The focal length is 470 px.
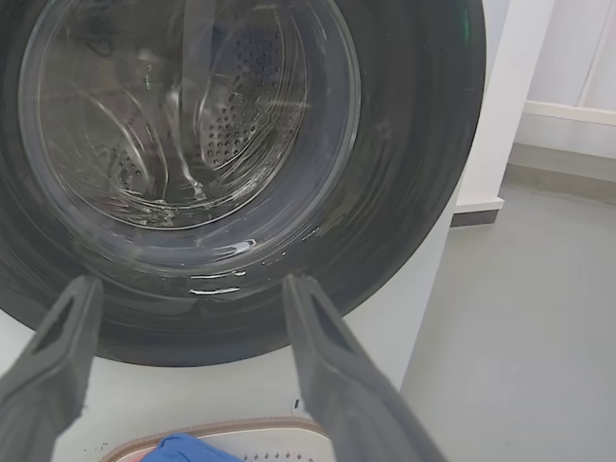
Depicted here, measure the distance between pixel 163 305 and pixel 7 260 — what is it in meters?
0.157

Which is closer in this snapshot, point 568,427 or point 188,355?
point 188,355

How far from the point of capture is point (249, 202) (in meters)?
0.531

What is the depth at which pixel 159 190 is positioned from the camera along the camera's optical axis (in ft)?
1.583

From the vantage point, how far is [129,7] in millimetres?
385

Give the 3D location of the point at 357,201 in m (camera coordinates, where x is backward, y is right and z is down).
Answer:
(-0.478, 0.045, -0.028)

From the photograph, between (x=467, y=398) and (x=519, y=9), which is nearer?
(x=467, y=398)

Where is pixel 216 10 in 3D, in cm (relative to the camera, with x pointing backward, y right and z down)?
(-41.4, -8.1, -19.4)

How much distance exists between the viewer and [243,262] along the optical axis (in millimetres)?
490

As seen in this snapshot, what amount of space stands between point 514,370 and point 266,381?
1.744ft

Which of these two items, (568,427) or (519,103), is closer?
(568,427)

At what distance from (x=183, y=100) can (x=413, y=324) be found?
1.356 ft

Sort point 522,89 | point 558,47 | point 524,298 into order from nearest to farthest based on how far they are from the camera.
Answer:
point 524,298 → point 522,89 → point 558,47

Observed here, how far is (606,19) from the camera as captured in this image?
1.811m

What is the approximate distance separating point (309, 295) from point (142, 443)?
48.7 cm

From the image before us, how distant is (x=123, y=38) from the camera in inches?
15.66

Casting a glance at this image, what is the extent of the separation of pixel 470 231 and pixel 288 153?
1014mm

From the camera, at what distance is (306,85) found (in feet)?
1.563

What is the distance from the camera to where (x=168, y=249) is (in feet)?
1.636

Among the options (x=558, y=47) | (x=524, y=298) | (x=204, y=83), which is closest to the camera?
(x=204, y=83)

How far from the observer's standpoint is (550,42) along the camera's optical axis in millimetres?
1875

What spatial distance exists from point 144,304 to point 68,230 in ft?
0.349

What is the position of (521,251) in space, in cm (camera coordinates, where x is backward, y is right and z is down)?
(-134.7, 53.6, 5.5)
